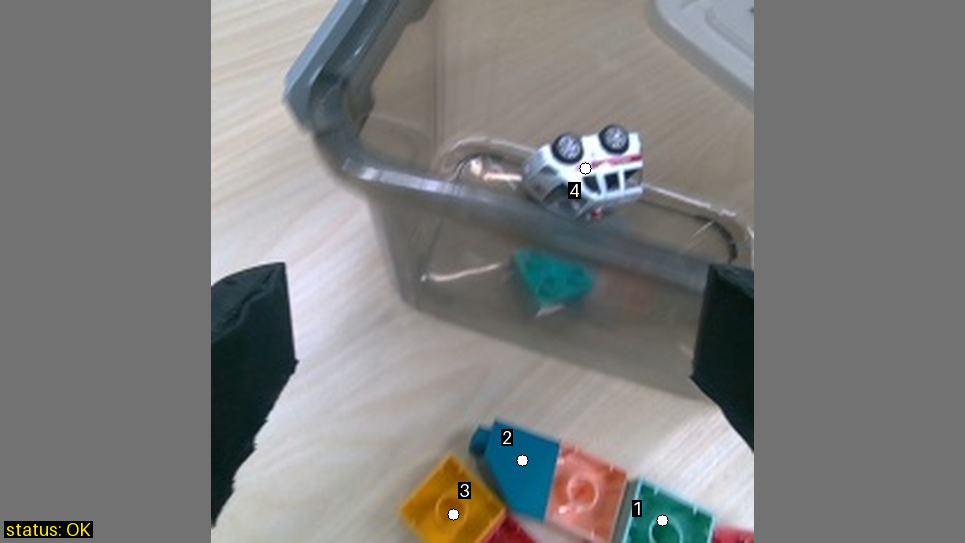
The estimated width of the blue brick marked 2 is 2.8 cm.
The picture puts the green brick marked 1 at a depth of 19.6 cm.
